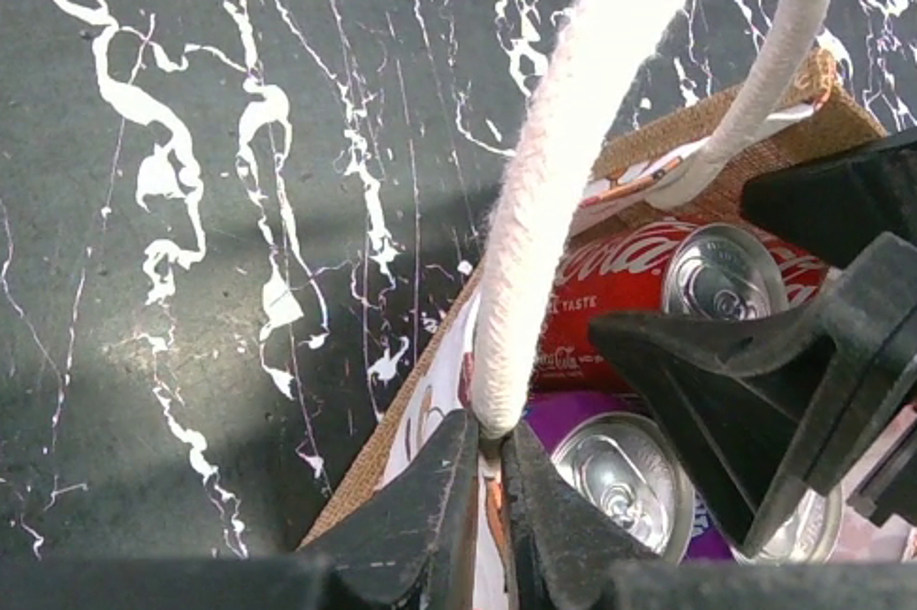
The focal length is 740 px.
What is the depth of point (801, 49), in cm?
14.6
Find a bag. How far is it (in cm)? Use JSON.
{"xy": [793, 115], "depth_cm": 20.0}
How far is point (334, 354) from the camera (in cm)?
28.7
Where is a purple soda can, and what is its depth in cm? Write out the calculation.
Position in the image: (612, 454)
Endpoints: (543, 396), (730, 551)
Apparent span = sqrt((730 - 543)^2 + (551 - 396)^2) = 243 px
Actual span ≈ 7.4 cm
Depth = focal length * actual span / apparent span = 740 * 7.4 / 243 = 22.5 cm
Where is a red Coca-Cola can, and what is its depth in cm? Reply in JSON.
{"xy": [671, 266], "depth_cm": 21.7}
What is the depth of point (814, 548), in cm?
23.8
